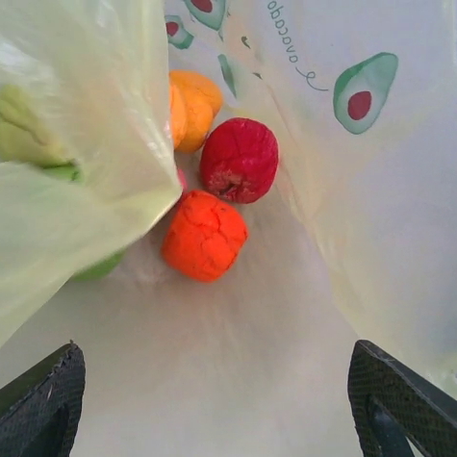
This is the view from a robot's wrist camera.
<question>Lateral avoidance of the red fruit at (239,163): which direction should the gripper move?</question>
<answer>left</answer>
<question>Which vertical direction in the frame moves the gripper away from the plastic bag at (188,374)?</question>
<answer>up</answer>
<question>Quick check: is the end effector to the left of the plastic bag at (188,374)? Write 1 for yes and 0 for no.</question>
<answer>0</answer>
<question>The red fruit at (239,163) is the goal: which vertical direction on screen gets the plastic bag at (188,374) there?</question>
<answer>up</answer>
